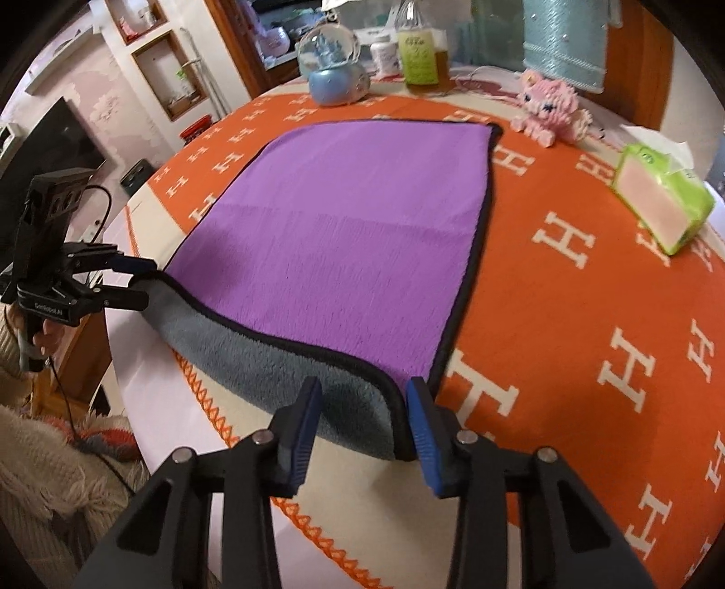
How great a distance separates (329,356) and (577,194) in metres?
0.261

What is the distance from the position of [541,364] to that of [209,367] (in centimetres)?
21.3

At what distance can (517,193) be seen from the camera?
19.8 centimetres

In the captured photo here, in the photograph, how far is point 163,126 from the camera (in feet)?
3.444

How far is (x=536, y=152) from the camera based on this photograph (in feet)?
0.727

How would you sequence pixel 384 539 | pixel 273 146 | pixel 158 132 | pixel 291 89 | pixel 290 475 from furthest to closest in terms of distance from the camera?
pixel 158 132 → pixel 291 89 → pixel 273 146 → pixel 384 539 → pixel 290 475

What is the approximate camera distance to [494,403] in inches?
5.22

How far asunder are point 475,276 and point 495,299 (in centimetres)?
2.0

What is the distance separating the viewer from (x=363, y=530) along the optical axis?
11.5 centimetres

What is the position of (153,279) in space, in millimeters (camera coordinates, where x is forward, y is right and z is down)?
(212, -204, -32)

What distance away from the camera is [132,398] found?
187 millimetres

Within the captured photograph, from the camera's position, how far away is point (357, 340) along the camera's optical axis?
163mm

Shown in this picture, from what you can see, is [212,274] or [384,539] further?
[212,274]

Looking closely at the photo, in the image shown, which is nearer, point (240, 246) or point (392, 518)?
point (392, 518)

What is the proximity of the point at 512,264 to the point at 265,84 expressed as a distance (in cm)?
154.1

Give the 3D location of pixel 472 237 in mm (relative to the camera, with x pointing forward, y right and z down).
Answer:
(179, 76, -52)

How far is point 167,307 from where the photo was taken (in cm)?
19.6

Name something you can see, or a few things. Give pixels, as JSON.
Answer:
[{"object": "light-blue cylinder", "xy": [566, 40]}]
